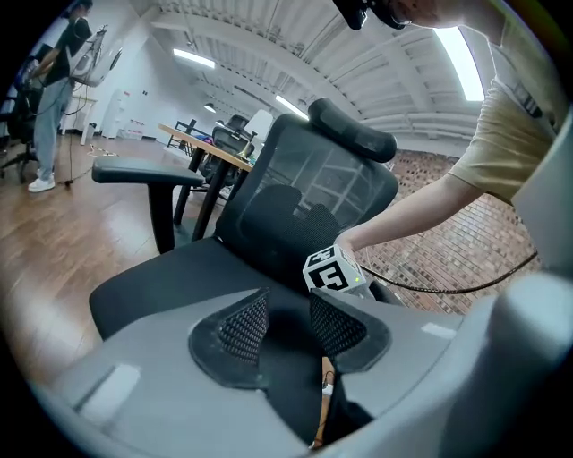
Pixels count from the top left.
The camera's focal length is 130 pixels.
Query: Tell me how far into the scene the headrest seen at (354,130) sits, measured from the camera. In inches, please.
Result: 16.1
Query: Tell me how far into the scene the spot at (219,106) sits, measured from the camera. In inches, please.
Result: 150.1
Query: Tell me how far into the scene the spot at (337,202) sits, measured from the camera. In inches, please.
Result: 16.8
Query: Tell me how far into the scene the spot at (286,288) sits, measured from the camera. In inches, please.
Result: 17.4
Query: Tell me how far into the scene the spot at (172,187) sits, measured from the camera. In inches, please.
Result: 9.1
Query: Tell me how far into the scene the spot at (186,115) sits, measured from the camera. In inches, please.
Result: 142.1
